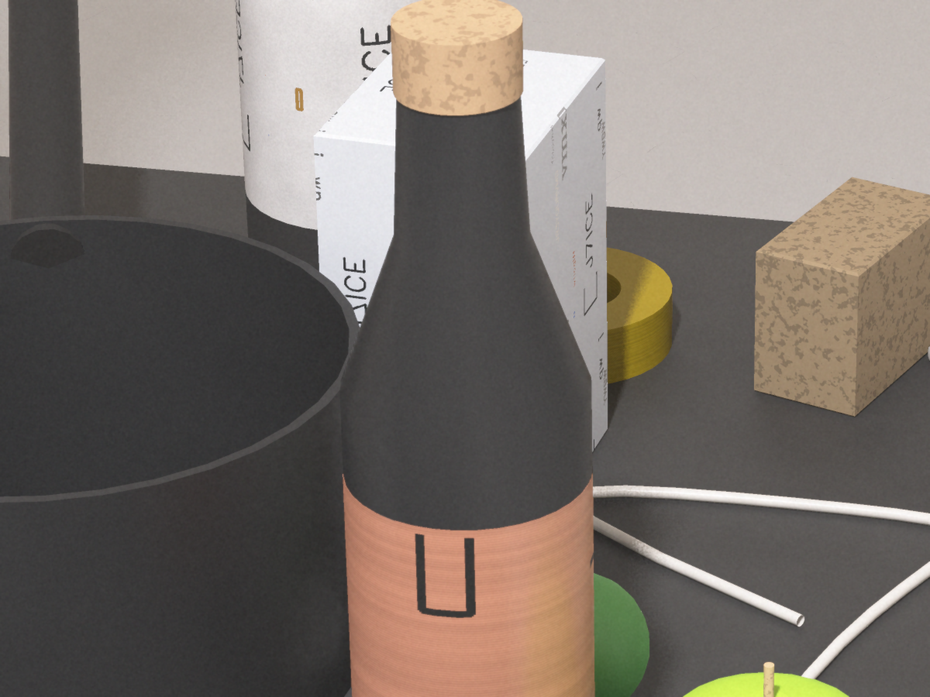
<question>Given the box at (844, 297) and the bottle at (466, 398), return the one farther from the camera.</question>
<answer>The box.</answer>
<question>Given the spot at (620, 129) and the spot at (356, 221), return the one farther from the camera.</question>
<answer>The spot at (620, 129).</answer>
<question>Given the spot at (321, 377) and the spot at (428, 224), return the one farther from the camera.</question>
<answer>The spot at (321, 377).</answer>
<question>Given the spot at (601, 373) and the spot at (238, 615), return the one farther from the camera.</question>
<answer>The spot at (601, 373).</answer>
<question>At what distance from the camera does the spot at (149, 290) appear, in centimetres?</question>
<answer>111.0 centimeters.</answer>
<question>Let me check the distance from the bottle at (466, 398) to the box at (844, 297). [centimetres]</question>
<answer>30.9 centimeters.</answer>
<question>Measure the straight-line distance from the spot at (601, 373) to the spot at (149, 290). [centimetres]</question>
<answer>14.6 centimeters.</answer>
